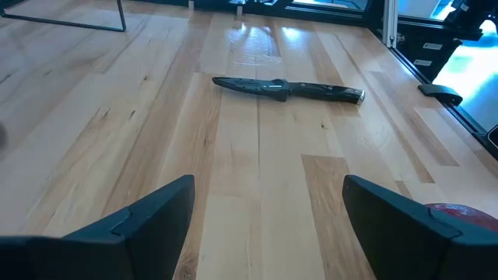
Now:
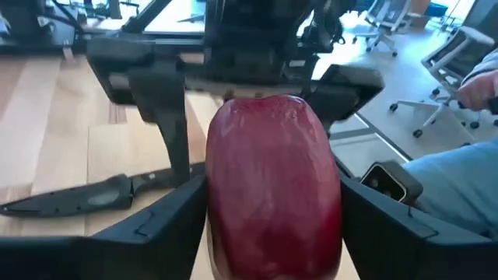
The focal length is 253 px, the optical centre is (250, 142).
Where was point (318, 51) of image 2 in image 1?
[461, 38]
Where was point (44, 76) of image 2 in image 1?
[225, 23]
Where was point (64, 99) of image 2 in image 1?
[238, 37]
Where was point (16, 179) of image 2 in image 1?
[216, 71]
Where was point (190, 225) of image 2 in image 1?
on the gripper
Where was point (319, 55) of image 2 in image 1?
[461, 41]
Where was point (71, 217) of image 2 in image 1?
[248, 96]
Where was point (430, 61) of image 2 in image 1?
out of view
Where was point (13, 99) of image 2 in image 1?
[209, 32]
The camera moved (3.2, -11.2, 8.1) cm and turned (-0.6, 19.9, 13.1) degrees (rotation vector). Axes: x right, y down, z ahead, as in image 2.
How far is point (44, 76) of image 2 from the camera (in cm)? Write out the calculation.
In image 1: (225, 23)
Lens distortion: small
Without the rotation = (225, 23) rotated by (0.6, -19.9, -13.1) degrees = (98, 25)
Disparity in x = 98 - 44 = 54 px
Pixels from centre = 98 - 250 = -152 px
Depth = (focal length * move right - pixels from centre * move ahead) / disparity = (253 * 3.2 - (-152) * 8.1) / 54 = (809.6 - (-1231.2)) / 54 = 2040.8 / 54 = 37.8 cm
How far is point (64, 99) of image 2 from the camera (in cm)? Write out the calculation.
In image 1: (238, 37)
Lens distortion: small
Without the rotation = (238, 37) rotated by (0.6, -19.9, -13.1) degrees = (118, 40)
Disparity in y = 40 - 99 = -59 px
Pixels from centre = 40 - 142 = -102 px
Depth = (focal length * move down - pixels from centre * move ahead) / disparity = (253 * (-11.2) - (-102) * 8.1) / (-59) = (-2833.6 - (-826.2)) / (-59) = -2007.4 / (-59) = 34.0 cm
